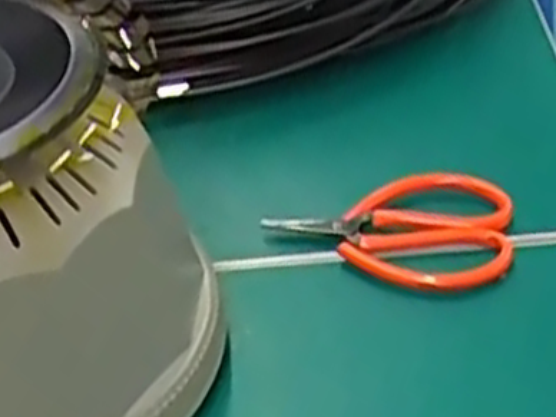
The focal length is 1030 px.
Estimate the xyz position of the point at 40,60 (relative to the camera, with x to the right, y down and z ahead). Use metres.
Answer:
(-0.081, -0.051, 0.366)

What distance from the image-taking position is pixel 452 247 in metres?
0.473

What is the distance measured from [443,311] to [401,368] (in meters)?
0.036

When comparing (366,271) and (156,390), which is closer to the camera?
(156,390)

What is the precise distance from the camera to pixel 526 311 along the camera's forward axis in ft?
1.453

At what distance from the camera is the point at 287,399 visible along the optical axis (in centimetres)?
42.3

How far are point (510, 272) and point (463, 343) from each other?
0.042m

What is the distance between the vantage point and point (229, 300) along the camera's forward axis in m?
0.459

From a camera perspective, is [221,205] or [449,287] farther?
[221,205]

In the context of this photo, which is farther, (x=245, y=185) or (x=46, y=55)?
(x=245, y=185)

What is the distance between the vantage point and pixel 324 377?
432 mm

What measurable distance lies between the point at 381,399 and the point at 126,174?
145mm

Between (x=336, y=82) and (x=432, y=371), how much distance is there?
0.702 feet

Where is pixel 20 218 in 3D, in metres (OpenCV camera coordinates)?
(-0.081, 0.003, 0.338)

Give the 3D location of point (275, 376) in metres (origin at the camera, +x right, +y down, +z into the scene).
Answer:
(-0.001, 0.070, 0.432)

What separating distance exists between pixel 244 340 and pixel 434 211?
11.3 centimetres

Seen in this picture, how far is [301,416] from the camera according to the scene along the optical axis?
1.371ft

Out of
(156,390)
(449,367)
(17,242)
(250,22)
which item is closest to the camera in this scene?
(17,242)

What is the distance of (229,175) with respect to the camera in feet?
1.895

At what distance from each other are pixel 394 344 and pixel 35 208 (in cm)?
17.3

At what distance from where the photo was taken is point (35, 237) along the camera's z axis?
337mm

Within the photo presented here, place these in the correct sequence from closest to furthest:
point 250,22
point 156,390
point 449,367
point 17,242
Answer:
1. point 17,242
2. point 156,390
3. point 449,367
4. point 250,22

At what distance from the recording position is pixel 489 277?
17.96 inches
